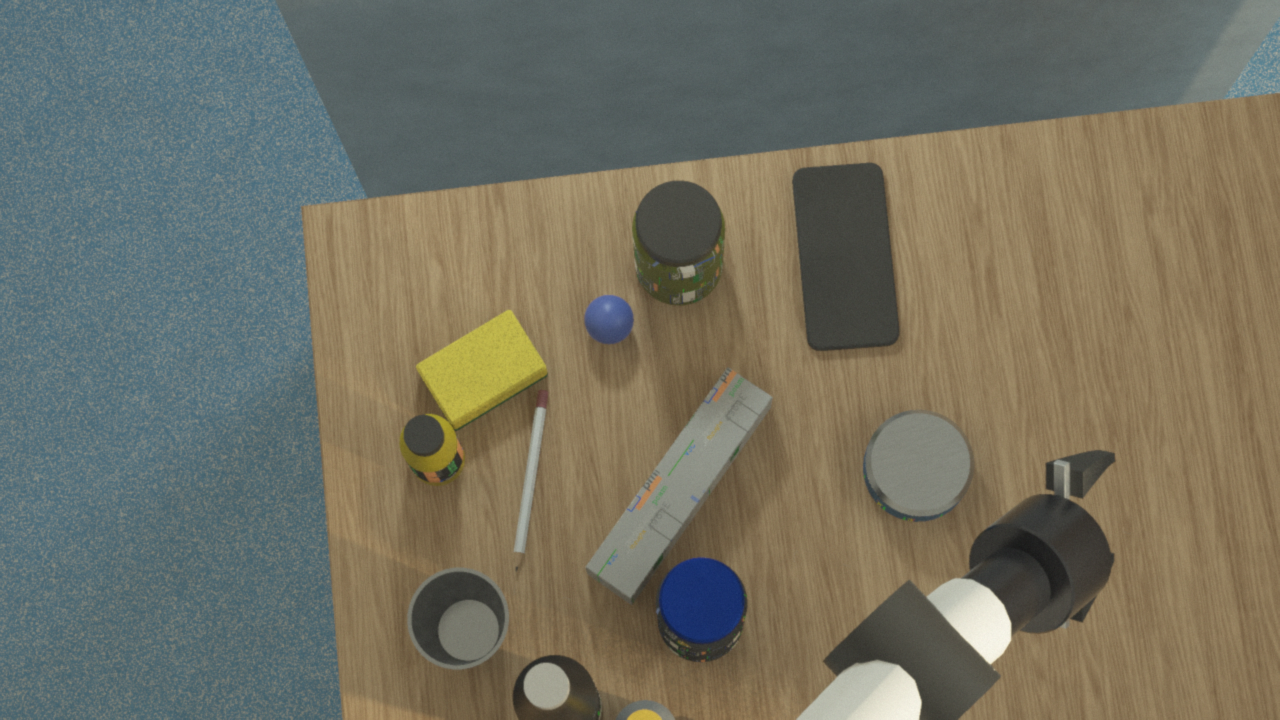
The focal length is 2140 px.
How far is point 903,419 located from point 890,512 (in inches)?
2.92

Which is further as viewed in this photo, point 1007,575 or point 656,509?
point 656,509

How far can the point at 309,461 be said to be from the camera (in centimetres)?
263.8

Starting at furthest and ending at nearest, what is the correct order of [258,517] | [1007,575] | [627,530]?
[258,517] > [627,530] > [1007,575]

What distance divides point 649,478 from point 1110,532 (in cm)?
36.7

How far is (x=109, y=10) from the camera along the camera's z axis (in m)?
2.785

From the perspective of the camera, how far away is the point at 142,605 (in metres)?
2.601

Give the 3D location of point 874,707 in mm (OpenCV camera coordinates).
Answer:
(137, 204, 1255)

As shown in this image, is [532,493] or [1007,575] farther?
[532,493]

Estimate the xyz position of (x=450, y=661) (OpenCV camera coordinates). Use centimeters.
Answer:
(-14.4, 22.9, 162.8)

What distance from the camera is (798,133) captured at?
2315 mm

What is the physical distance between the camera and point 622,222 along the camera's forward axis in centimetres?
175.9

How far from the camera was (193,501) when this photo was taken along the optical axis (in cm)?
263.0

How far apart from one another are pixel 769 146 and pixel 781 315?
2.100ft

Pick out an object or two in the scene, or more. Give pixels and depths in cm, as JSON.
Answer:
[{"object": "cup", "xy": [458, 618], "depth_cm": 168.1}, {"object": "sponge", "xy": [482, 370], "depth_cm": 170.2}]

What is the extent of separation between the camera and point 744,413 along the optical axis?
1678 mm

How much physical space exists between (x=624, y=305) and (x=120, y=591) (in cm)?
113.8

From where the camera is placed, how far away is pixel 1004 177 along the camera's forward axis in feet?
5.778
